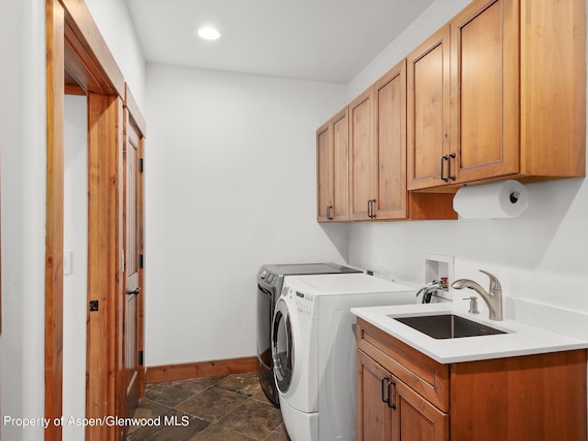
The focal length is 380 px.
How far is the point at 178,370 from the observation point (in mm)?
3185

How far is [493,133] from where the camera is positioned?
1450mm

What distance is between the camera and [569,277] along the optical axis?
1.47 m

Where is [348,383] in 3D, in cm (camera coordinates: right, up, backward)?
(31, -92, -213)

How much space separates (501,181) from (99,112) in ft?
6.33

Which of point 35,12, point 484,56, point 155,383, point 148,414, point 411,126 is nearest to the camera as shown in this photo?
point 35,12

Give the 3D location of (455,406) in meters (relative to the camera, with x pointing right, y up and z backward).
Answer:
(0.55, -0.63, -1.29)

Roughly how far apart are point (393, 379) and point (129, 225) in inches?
72.0

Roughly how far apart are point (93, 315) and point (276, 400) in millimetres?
1409

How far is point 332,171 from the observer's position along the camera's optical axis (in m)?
3.16

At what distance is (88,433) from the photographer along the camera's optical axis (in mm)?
1914

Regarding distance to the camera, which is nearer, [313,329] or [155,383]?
[313,329]

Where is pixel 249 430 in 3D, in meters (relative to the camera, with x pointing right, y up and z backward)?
(-0.28, -1.34, -2.41)

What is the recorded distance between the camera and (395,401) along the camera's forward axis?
1.59 metres

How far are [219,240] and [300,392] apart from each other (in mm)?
1597

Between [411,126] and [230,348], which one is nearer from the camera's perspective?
[411,126]

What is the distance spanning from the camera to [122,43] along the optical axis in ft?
7.16

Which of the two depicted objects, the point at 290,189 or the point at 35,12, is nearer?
the point at 35,12

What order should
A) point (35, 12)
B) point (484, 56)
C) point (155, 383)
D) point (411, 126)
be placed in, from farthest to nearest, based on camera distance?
point (155, 383), point (411, 126), point (484, 56), point (35, 12)

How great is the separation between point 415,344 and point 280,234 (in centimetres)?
217

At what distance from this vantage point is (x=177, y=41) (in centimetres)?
281

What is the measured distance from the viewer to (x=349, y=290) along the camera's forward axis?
2230 mm

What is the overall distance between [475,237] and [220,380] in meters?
2.33
